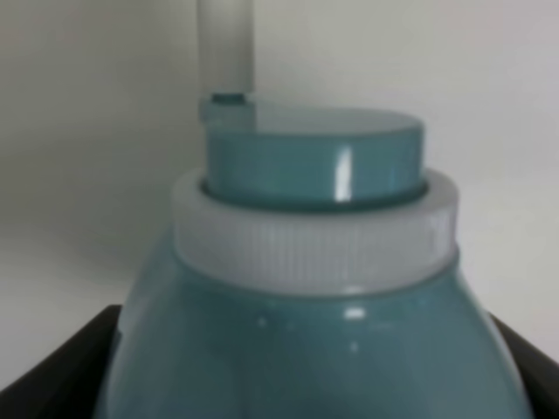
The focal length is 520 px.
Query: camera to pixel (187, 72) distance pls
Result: approx. 14.9 centimetres
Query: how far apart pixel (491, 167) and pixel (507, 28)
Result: approx. 4.0 centimetres
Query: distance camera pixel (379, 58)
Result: approx. 15.2 centimetres
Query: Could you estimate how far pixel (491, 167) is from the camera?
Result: approx. 16.3 centimetres
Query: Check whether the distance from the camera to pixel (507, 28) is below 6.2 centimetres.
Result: no
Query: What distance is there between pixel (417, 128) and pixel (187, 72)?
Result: approx. 7.0 centimetres
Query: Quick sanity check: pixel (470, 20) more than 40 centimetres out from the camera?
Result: no
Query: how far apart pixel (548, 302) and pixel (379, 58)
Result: approx. 9.9 centimetres
